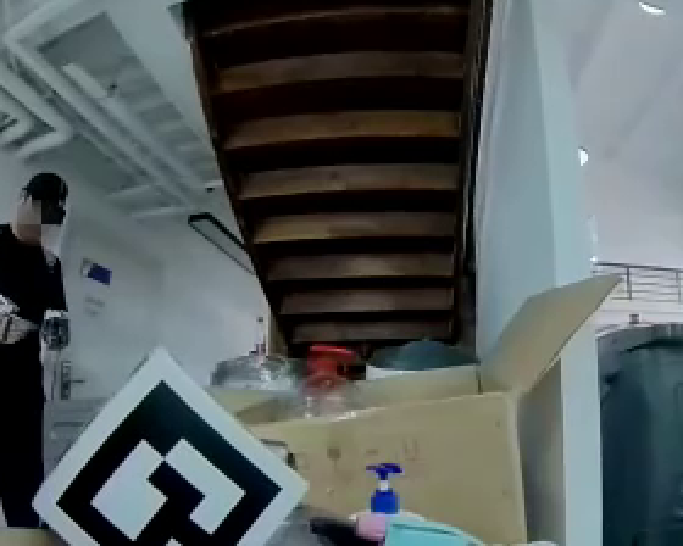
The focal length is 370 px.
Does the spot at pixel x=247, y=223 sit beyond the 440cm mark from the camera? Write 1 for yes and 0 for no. 0
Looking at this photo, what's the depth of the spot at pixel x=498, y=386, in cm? 62.2cm.
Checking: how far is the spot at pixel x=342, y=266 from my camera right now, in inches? 84.8in.
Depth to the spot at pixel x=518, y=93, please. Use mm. 1198mm.
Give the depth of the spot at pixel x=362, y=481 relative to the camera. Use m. 0.520m.
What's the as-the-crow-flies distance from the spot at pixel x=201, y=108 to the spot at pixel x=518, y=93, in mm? 1464mm.
